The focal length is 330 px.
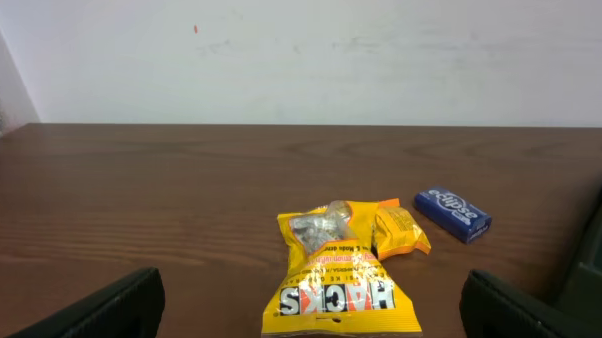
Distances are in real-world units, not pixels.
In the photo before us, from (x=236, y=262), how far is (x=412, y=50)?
44.3 cm

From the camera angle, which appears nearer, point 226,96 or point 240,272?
point 240,272

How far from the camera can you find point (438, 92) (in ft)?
1.89

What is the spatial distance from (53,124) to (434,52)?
2.354 ft

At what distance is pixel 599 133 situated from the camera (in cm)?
56.9

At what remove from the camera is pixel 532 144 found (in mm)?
534

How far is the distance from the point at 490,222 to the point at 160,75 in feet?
1.85

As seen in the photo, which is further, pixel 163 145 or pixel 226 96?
pixel 226 96

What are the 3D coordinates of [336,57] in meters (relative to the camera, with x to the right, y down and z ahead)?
(0.061, -0.190, 0.554)

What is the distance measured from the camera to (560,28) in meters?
0.51

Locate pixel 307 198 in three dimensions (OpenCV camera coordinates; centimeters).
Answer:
(0.8, 3.8, 41.4)

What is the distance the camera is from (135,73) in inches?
23.08

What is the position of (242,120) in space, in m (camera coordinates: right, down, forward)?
(-0.111, -0.092, 0.622)

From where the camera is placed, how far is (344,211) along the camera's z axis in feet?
1.04

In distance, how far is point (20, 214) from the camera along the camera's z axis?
392 millimetres

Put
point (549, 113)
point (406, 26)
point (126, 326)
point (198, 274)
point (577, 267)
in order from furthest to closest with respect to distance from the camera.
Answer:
point (549, 113), point (406, 26), point (198, 274), point (577, 267), point (126, 326)

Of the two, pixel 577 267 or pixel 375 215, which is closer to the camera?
pixel 577 267

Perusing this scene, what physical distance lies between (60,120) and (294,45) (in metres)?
0.49

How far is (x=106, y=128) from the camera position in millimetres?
611

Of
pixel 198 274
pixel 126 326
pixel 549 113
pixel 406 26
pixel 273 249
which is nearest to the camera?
pixel 126 326

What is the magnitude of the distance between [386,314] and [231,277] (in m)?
0.15

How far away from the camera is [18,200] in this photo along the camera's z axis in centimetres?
41.9

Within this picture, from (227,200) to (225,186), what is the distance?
3.3 centimetres
